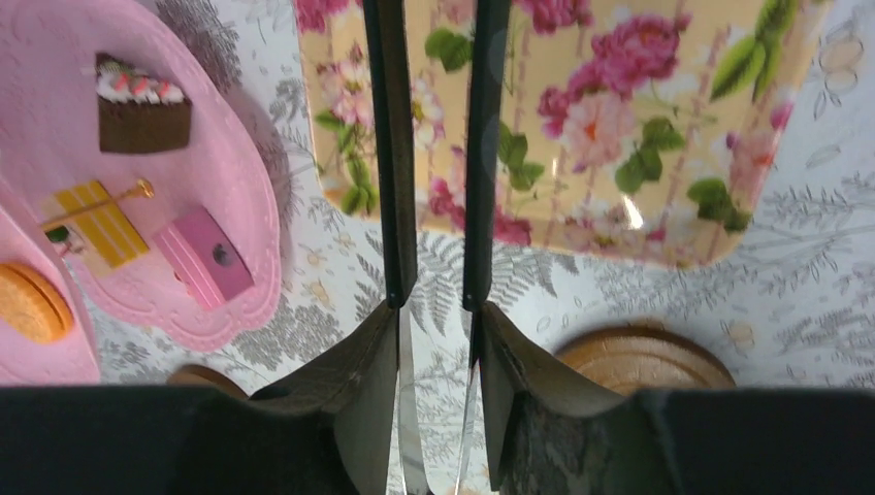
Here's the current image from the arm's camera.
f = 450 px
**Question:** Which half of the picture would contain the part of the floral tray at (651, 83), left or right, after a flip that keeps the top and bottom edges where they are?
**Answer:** left

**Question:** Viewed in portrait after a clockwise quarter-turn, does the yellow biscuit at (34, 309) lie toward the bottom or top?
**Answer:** top

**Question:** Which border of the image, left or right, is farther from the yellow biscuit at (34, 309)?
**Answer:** right

